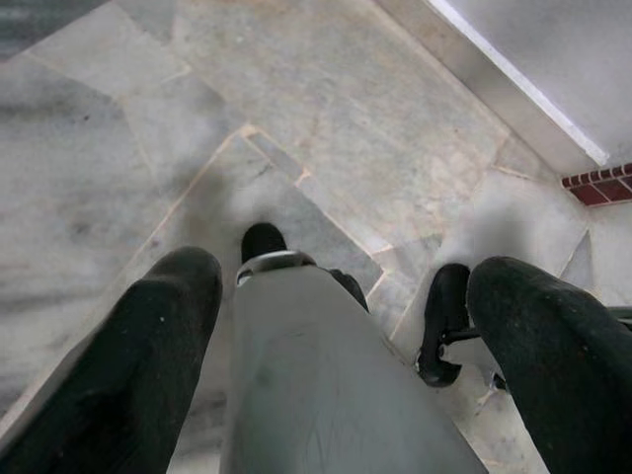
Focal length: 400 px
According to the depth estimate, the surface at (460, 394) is 644 millimeters from the camera.
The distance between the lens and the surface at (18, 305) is 567 millimeters.
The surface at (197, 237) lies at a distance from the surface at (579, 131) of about 599 millimeters.
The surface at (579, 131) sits 607 millimeters from the camera.
